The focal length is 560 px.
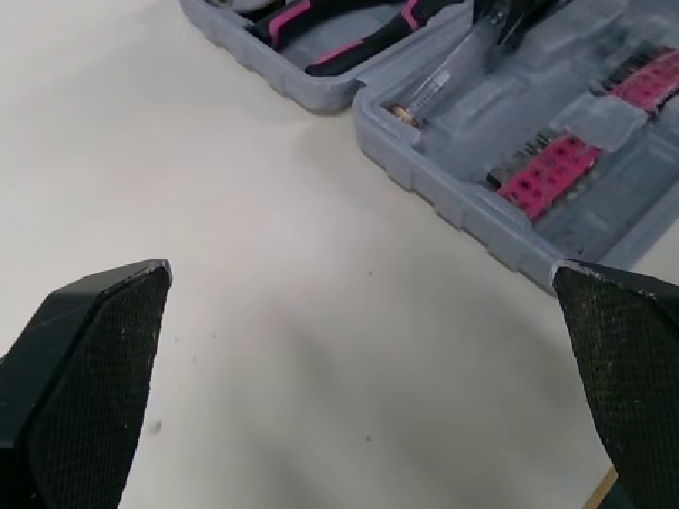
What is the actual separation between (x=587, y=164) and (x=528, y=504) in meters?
0.125

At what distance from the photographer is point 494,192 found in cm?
21.6

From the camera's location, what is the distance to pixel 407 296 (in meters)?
0.201

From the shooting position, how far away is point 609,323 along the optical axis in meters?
0.089

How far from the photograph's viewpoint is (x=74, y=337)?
6.6cm

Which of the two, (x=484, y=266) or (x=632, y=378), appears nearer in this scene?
(x=632, y=378)

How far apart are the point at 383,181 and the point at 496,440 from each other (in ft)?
0.347

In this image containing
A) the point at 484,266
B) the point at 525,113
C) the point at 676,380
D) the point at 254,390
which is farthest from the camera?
the point at 525,113

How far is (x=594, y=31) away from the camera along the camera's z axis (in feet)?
0.875

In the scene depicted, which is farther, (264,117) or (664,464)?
(264,117)

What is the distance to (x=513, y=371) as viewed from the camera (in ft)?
0.615

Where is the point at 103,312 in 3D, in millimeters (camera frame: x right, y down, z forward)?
(-31, 7, 72)

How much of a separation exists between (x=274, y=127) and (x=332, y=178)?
0.038 meters

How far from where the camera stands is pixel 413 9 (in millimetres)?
265

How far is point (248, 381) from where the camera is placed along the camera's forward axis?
0.181 m

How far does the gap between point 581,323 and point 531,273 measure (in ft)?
0.337

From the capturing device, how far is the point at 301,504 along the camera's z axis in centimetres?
16.3

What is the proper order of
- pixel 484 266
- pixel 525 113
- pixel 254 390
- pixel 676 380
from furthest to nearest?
pixel 525 113 > pixel 484 266 > pixel 254 390 > pixel 676 380

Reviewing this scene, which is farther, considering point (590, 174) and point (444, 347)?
point (590, 174)

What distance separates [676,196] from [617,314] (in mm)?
148

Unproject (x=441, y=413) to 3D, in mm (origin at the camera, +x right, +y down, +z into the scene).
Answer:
(32, 50, 179)

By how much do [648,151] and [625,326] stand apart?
0.576ft

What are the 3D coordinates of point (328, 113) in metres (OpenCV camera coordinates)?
(-0.005, -0.063, 0.249)
